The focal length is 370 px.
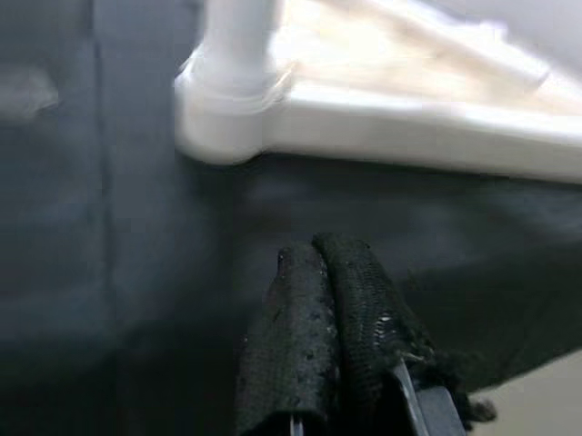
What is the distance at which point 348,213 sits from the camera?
0.215m

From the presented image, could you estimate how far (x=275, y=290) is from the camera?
2.83 inches

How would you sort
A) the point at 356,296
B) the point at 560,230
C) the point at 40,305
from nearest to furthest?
the point at 356,296
the point at 40,305
the point at 560,230

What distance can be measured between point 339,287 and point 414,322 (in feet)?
0.047

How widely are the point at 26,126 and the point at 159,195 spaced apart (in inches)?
3.50

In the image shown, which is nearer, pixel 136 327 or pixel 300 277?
pixel 300 277

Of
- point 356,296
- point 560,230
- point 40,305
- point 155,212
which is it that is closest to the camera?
point 356,296

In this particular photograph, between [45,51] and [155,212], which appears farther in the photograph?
[45,51]

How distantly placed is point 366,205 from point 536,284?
0.133m

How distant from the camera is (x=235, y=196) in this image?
0.658 ft

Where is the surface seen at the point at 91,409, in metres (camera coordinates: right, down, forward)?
(-0.079, 0.074, 0.145)

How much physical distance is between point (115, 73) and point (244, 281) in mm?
202

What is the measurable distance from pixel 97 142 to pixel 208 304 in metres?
0.121

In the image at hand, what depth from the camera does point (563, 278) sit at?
0.843 feet

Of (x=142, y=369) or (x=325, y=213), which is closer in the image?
(x=142, y=369)

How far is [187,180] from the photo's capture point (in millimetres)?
201

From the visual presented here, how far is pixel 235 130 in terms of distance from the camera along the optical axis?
198 mm

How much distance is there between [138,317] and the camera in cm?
14.5

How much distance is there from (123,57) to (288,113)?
0.166m

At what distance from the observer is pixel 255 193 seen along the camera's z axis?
0.678ft

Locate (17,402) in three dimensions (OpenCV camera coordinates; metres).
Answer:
(-0.098, 0.065, 0.132)

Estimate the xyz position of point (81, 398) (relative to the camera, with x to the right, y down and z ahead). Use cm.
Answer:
(-8.1, 6.8, 14.1)

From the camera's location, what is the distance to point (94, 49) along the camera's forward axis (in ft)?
0.944
